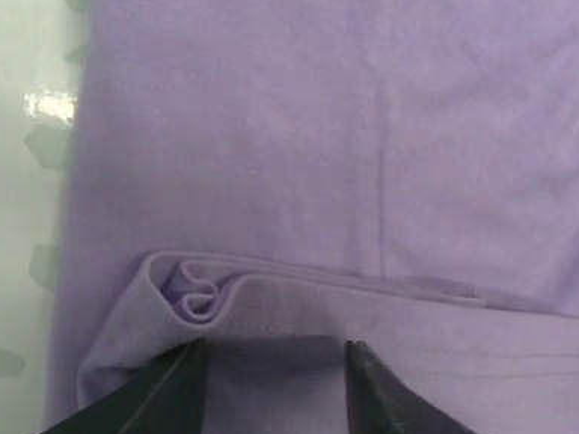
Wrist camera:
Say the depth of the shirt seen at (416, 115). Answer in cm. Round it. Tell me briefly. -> The camera is 17 centimetres from the shirt seen at (416, 115).
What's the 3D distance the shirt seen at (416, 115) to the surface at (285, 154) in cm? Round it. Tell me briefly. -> Approximately 4 centimetres.
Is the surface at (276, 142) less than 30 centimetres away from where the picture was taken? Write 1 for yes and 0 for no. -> 1
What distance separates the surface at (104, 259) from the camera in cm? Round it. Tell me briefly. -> Looks like 14 centimetres.
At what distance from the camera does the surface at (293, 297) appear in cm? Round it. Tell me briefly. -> Depth: 15 centimetres.
